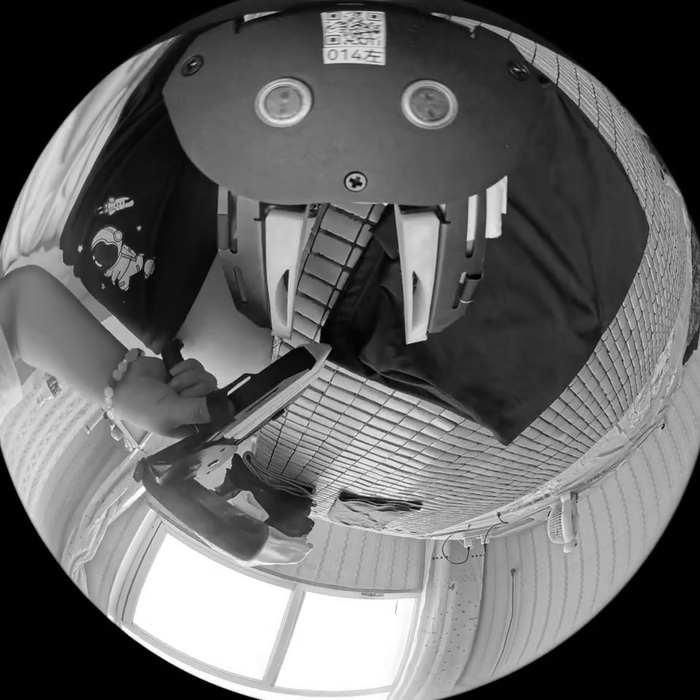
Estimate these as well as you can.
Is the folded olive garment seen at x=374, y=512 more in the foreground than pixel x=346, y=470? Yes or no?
no
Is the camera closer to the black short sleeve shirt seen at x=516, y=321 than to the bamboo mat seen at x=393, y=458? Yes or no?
yes
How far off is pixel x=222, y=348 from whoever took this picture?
approximately 23.1cm
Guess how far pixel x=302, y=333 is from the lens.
approximately 24.7cm
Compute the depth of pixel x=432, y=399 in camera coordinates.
approximately 25.2cm
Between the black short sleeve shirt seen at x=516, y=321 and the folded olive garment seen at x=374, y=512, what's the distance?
approximately 62.8cm
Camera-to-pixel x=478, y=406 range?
approximately 24.2cm
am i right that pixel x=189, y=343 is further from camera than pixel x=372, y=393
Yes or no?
no
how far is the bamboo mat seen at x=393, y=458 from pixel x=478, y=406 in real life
approximately 19.3cm
